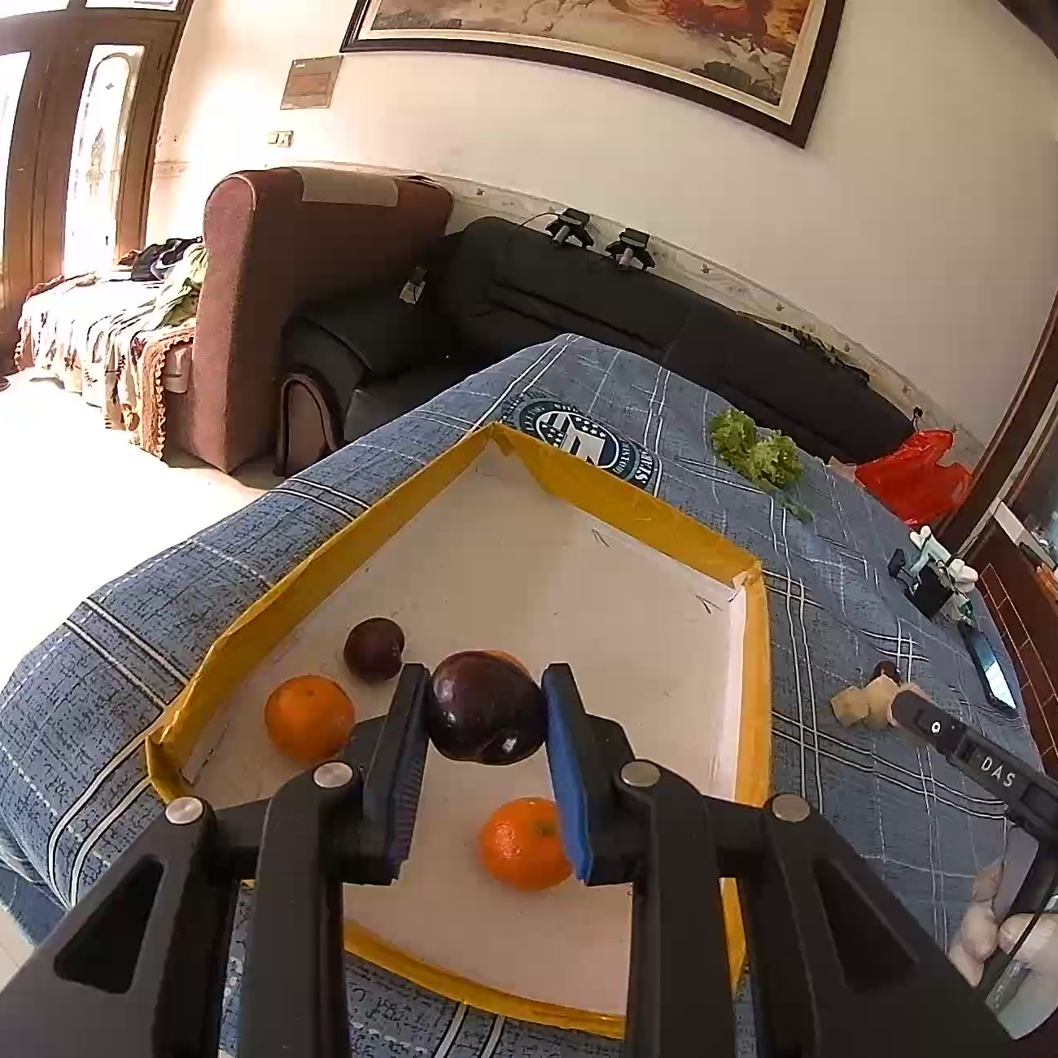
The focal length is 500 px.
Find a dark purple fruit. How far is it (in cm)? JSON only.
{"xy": [487, 714], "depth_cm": 10.4}
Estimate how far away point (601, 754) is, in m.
0.08
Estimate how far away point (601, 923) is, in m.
0.15
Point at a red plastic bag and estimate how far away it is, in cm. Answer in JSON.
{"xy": [911, 468], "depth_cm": 94.4}
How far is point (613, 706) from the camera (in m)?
0.24
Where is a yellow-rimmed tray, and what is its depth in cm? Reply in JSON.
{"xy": [518, 548], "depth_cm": 31.3}
